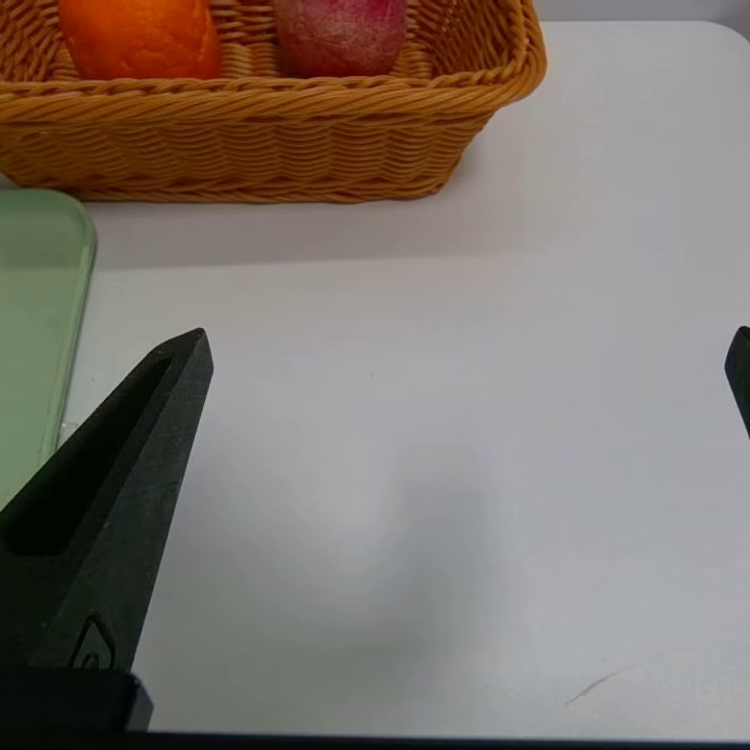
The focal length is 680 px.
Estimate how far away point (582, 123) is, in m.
0.412
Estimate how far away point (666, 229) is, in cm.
36.7
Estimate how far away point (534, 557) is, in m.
0.262
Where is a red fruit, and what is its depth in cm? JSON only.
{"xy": [341, 34], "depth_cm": 34.6}
